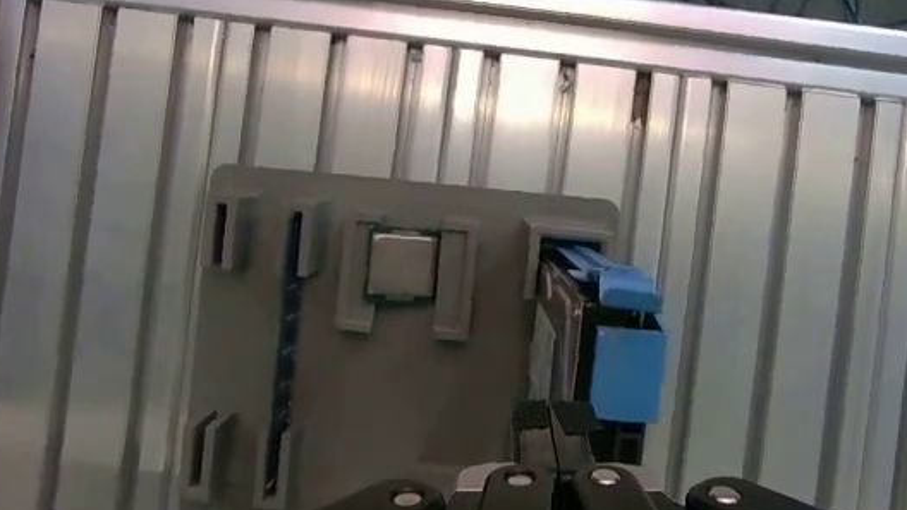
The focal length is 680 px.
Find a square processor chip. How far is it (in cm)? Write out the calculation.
Position in the image: (404, 261)
Endpoints: (400, 300), (403, 233)
Apparent size = sqrt((403 - 400)**2 + (300 - 233)**2) = 67 px
Physical size ~ 3.3 cm
Distance = focal length * physical size / apparent size = 680 * 3.3 / 67 = 33.5 cm
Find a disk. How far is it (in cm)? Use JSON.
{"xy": [624, 352], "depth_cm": 19.4}
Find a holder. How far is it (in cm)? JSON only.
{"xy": [406, 411], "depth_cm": 34.0}
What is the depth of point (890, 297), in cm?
35.7
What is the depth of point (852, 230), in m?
0.360
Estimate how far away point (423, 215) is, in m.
0.341
